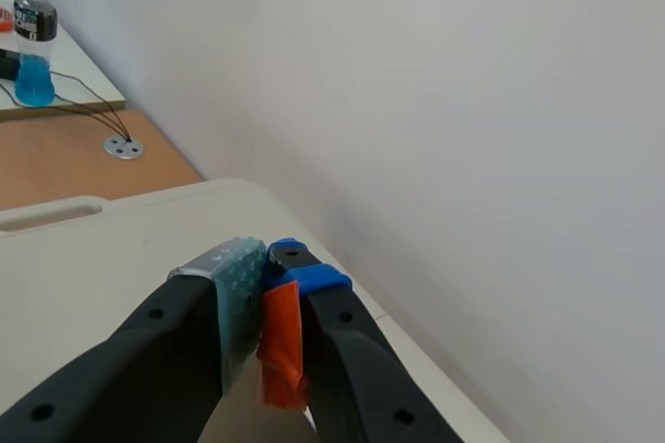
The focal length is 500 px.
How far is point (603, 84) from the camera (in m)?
0.489
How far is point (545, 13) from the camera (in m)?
0.505
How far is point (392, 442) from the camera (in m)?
0.062
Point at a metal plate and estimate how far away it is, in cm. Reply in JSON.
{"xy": [125, 150], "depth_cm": 96.6}
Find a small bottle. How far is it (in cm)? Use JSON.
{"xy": [35, 13], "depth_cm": 83.1}
